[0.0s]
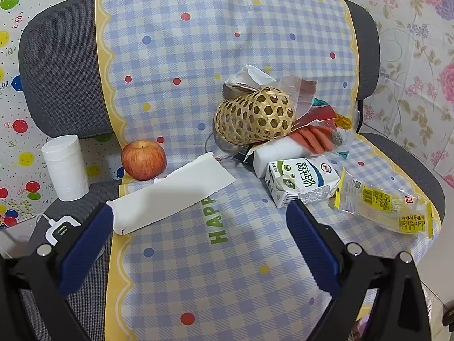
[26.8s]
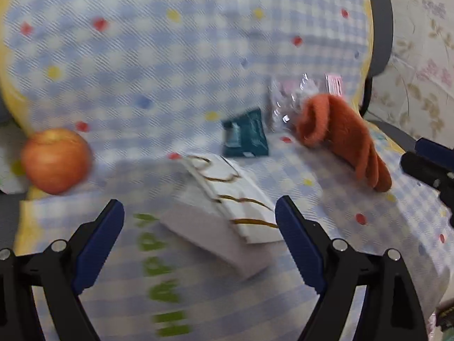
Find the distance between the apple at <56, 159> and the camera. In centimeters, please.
~18.3 cm.
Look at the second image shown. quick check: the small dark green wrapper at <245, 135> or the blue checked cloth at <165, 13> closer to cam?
The blue checked cloth.
